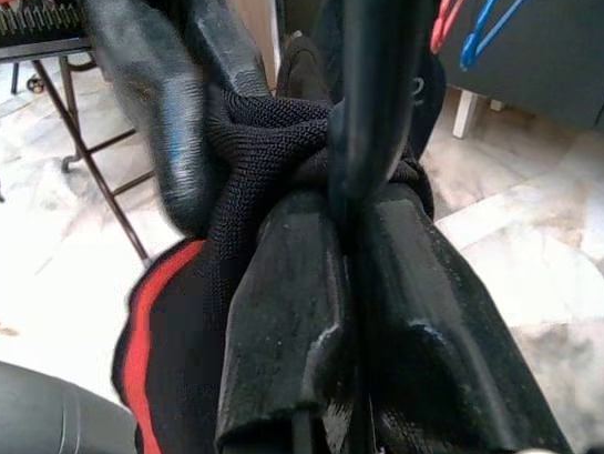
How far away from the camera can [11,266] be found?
1092mm

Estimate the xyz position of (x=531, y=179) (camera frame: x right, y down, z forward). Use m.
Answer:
(0.598, -0.125, 1.164)

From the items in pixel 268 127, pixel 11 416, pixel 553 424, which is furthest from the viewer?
pixel 11 416

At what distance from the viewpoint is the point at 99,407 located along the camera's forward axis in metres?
0.33

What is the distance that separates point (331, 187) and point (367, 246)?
0.039ft

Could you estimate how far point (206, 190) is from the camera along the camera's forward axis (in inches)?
3.27

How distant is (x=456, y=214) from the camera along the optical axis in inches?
43.48

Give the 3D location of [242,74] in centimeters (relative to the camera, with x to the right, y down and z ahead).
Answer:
(-1.4, -3.7, 10.6)

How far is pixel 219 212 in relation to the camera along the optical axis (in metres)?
0.08

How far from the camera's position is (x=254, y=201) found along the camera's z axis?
0.08 meters

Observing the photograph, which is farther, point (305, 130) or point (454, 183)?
point (454, 183)

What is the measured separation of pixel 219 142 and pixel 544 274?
1043 mm

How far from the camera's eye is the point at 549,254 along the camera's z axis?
1000mm

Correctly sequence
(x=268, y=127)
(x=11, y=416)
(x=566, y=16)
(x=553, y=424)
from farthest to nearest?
1. (x=566, y=16)
2. (x=11, y=416)
3. (x=268, y=127)
4. (x=553, y=424)

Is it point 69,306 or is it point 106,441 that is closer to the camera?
point 106,441

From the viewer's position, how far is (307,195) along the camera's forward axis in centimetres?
7.6

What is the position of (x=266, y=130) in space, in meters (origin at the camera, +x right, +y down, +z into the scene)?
(-0.006, -0.018, 0.081)

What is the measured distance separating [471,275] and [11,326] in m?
1.14

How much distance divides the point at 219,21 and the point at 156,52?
0.088 feet

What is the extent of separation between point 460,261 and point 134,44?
0.08 m

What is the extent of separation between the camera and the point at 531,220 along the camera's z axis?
3.515ft

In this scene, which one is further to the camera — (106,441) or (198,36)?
(106,441)

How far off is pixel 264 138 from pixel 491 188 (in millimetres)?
1190
